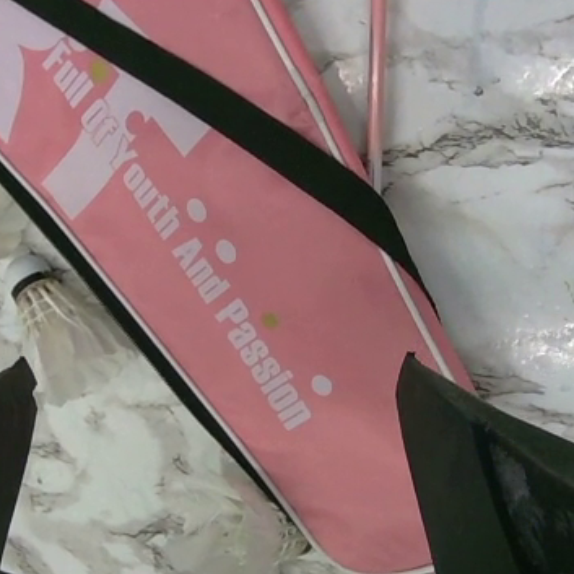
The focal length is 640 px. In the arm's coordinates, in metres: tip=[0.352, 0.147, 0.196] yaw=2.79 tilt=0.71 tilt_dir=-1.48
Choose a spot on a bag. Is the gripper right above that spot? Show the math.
Bag: at (96, 43)
Going straight down, the gripper lands at: (340, 262)
Gap right in the picture ≈ -0.123 m
Gap up in the picture ≈ 0.099 m
Picture right, in the arm's axes = (cos(yaw), sin(yaw)) = (cos(2.79), sin(2.79)) = (-0.939, 0.344)
Picture up, in the arm's axes = (-sin(yaw), cos(yaw)) = (-0.344, -0.939)
Move = gap right × picture right + gap up × picture up = -0.123 × (-0.939, 0.344) + 0.099 × (-0.344, -0.939) = (0.081, -0.135) m
Goal = tip + move = (0.352, 0.147) + (0.081, -0.135) = (0.433, 0.012) m
Distance to move = √(0.081² + (-0.135)²) = 0.157 m
Lined up (within 0.02 m)? 0.157 ≥ 0.02, so no
